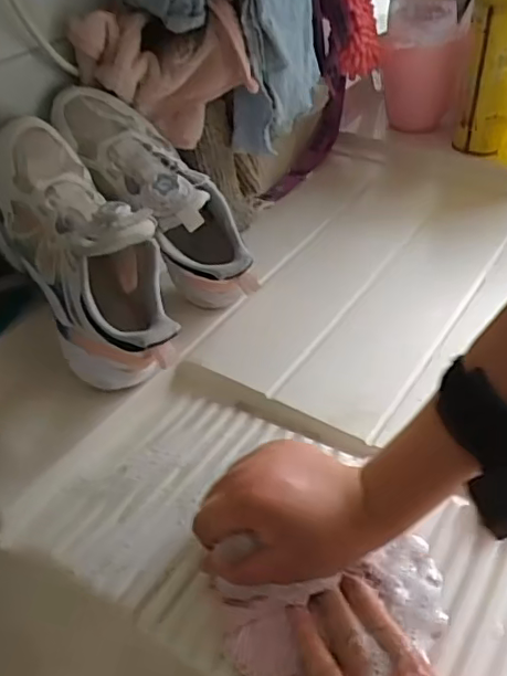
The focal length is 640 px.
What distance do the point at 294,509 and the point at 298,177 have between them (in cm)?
52.4

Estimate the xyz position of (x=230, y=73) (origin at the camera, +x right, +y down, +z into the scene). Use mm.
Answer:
(-21, -245, 604)

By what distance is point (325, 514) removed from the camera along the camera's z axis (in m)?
0.40

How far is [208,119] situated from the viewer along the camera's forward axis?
0.65 metres

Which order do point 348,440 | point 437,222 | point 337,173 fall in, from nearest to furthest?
point 348,440 < point 437,222 < point 337,173

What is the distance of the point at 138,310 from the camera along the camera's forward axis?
57.1 centimetres

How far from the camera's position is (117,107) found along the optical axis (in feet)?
1.94

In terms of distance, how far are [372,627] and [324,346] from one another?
277 mm

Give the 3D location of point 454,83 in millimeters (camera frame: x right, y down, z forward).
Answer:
(254, -321, 811)

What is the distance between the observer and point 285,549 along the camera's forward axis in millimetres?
401

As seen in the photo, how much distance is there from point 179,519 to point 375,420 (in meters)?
0.18

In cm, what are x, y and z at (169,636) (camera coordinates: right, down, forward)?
(-5.5, 19.7, 41.9)

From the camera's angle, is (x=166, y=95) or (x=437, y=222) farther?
(x=437, y=222)

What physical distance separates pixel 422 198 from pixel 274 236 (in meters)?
0.18

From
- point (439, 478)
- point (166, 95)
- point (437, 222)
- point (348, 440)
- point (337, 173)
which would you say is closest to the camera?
point (439, 478)

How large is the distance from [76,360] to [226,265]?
0.15 m

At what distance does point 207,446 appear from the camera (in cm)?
53.8

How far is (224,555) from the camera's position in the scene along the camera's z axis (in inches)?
15.92

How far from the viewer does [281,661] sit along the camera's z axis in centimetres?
38.5

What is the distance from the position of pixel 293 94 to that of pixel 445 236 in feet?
0.80

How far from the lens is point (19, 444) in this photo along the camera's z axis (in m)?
0.51

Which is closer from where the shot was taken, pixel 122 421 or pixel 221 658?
pixel 221 658
